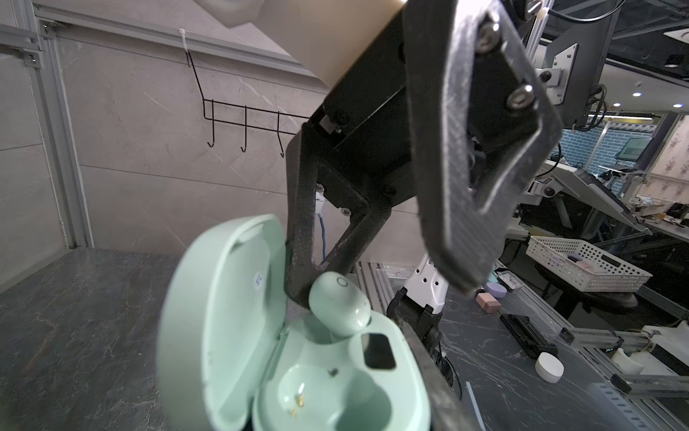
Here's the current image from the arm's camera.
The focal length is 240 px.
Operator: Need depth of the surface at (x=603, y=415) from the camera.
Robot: 44.8 cm
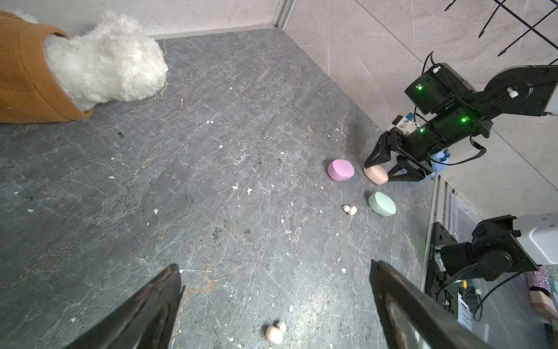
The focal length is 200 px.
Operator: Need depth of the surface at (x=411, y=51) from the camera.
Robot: 55.1 cm
